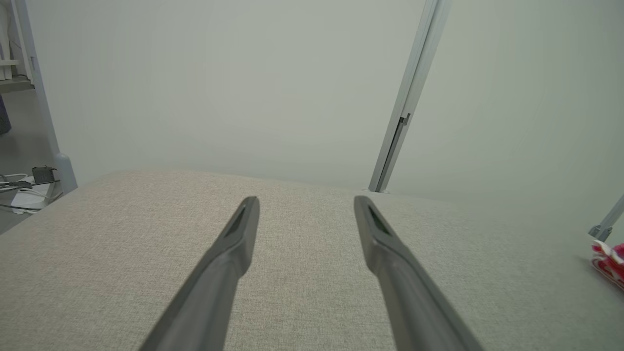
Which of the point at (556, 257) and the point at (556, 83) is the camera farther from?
point at (556, 83)

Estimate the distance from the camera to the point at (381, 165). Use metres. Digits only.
0.775

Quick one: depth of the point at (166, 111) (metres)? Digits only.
0.635

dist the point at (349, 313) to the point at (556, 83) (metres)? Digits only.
0.943

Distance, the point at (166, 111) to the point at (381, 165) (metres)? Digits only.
0.645

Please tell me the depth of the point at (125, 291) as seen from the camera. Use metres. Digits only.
0.213

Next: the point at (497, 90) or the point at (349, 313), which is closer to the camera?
point at (349, 313)

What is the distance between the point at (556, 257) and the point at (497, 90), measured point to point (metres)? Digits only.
0.533

